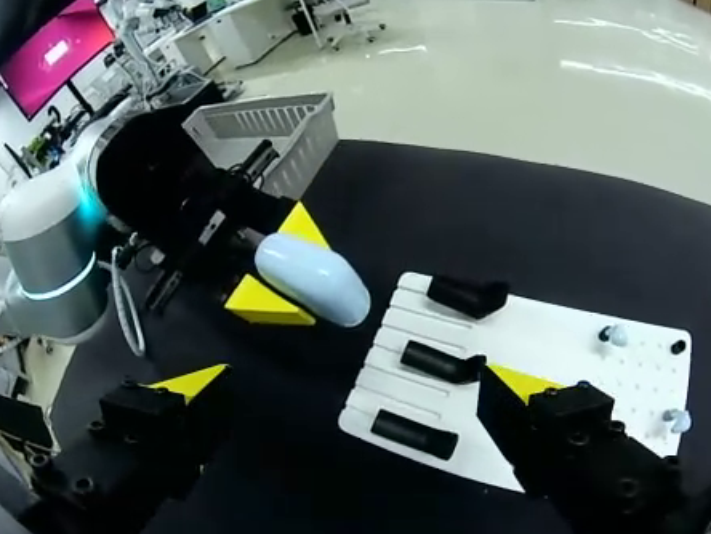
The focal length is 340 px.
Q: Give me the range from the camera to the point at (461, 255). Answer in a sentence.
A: The point at (461, 255) has a depth from the camera of 0.319 meters.
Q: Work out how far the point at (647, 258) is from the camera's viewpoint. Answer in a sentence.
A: The estimated depth of the point at (647, 258) from the camera is 0.245 meters.
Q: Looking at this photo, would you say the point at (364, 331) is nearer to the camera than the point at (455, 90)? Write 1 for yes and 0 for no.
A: 1
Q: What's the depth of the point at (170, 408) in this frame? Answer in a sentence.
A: Seen from the camera, the point at (170, 408) lies at a depth of 0.067 meters.
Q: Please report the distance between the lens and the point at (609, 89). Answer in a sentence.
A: Looking through the camera, the point at (609, 89) is about 1.446 meters away.
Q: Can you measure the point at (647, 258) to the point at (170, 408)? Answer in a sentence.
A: The point at (647, 258) and the point at (170, 408) sit about 0.382 meters from each other.
